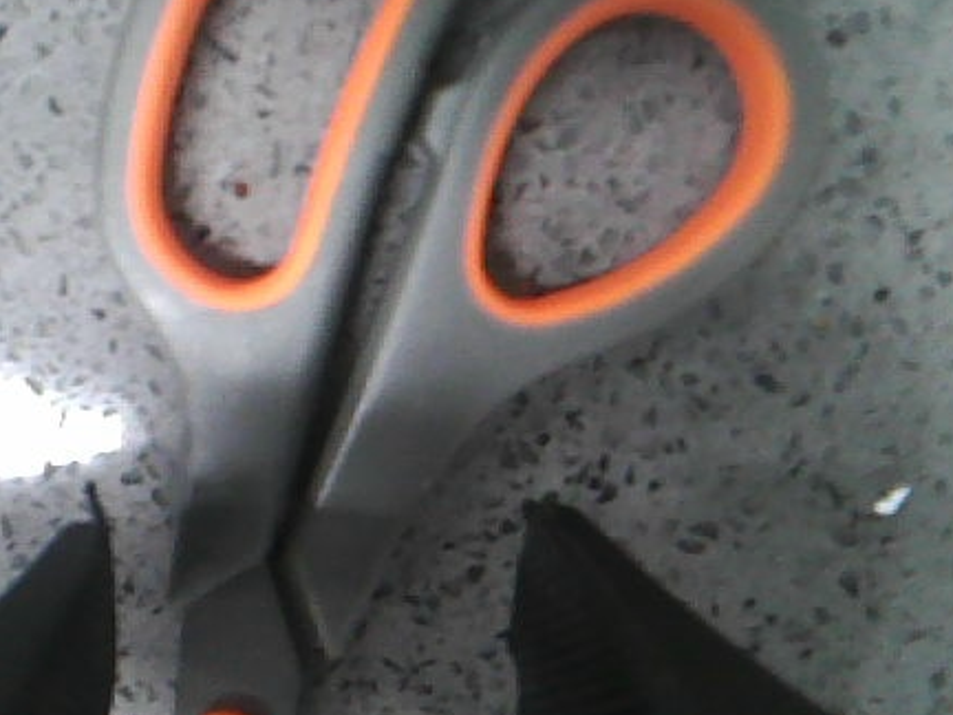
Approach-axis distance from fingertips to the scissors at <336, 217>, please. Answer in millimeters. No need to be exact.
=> 20 mm
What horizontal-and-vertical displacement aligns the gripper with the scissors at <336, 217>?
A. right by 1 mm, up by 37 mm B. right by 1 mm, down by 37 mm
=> A
